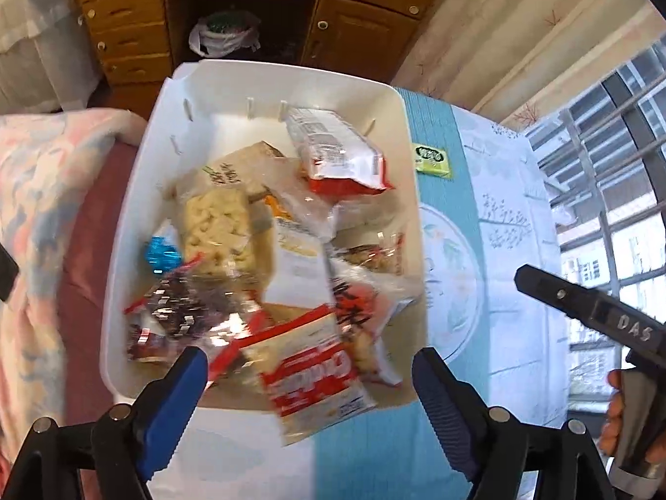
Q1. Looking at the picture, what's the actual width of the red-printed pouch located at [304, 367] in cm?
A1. 5.8 cm

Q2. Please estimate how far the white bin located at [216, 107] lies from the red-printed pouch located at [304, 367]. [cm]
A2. 28.8 cm

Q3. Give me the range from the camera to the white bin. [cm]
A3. 29.7 cm

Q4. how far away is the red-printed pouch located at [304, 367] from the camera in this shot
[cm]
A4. 18.5 cm

